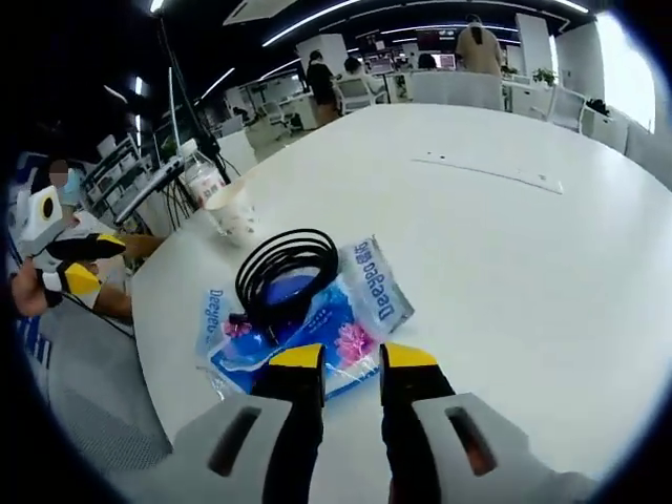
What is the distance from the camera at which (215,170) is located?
292 millimetres

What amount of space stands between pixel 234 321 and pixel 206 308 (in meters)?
0.054

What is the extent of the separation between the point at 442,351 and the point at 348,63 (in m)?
2.989

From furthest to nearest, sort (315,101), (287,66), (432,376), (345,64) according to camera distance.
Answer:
1. (287,66)
2. (315,101)
3. (345,64)
4. (432,376)

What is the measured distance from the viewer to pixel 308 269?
23.3 cm

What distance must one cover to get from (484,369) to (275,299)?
193 millimetres

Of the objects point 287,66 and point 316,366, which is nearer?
point 316,366

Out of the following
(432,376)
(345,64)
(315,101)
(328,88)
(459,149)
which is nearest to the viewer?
(432,376)

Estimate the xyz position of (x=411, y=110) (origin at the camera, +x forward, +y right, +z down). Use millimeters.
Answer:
(706, 249, -515)

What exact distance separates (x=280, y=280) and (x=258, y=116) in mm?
5055

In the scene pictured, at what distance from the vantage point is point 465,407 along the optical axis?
0.045 meters

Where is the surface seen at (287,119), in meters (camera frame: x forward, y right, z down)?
(3.949, -1.207, -2.628)

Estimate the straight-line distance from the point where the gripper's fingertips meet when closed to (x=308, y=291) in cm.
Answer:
6.9

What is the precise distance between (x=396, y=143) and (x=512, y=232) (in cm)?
34.4

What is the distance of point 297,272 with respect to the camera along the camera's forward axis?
232 mm

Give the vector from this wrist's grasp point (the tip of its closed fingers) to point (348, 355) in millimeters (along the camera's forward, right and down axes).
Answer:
(17, -10, 23)

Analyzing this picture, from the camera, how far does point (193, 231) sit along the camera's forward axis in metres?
0.406

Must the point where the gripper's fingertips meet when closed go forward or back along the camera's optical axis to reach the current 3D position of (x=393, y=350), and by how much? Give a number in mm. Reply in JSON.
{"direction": "back", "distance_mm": 34}

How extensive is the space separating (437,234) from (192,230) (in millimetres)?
482

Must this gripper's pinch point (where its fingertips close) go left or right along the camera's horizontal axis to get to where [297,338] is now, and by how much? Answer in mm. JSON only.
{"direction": "left", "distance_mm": 46}

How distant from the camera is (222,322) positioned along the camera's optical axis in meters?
0.199

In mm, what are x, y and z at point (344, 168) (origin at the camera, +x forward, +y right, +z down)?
(414, -1, -151)

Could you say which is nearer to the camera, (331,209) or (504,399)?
(504,399)

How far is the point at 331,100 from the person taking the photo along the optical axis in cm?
309.7

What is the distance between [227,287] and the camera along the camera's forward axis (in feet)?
0.835

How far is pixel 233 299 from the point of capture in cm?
22.2

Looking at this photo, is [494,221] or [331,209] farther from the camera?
[331,209]
